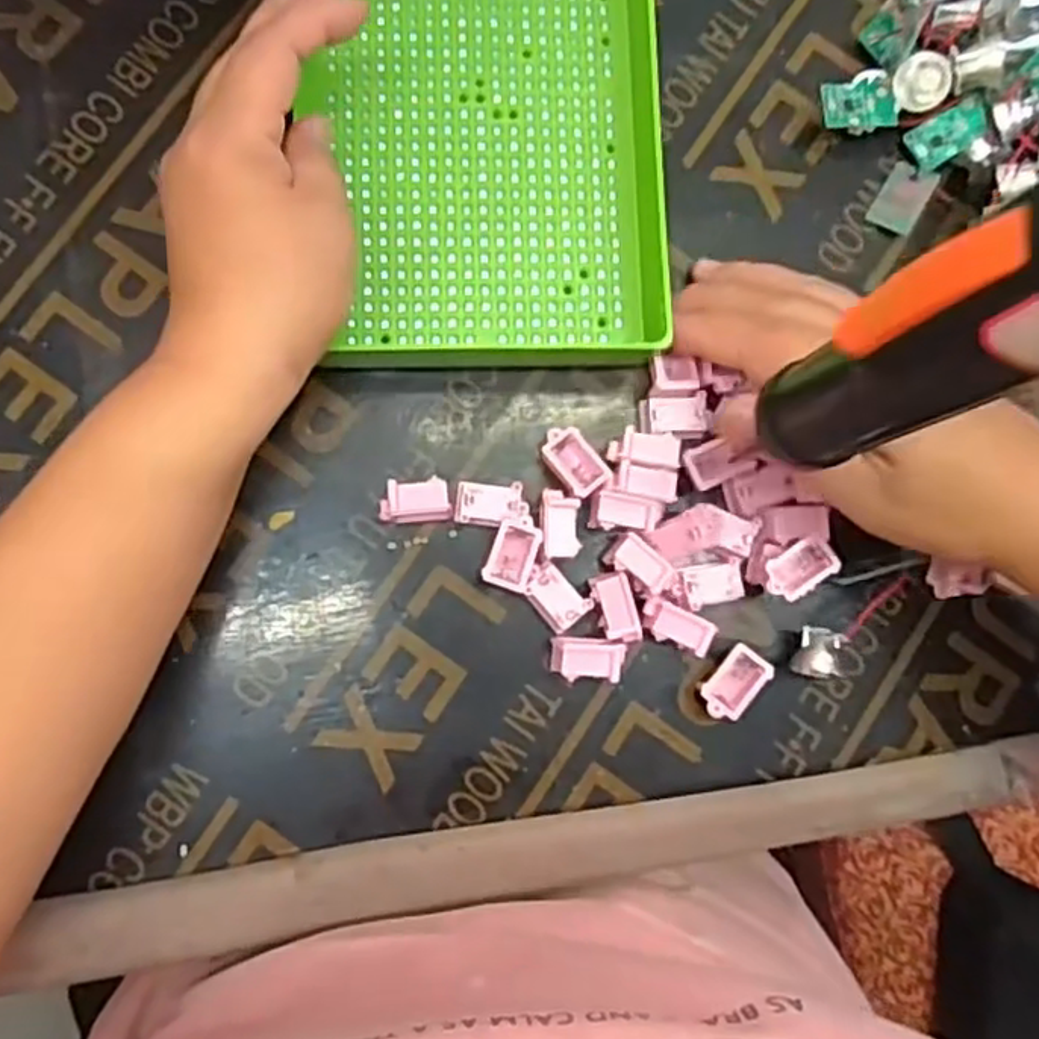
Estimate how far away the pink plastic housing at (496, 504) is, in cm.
38.8
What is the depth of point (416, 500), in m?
0.377
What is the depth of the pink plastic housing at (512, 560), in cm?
38.5
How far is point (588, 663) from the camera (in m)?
0.374
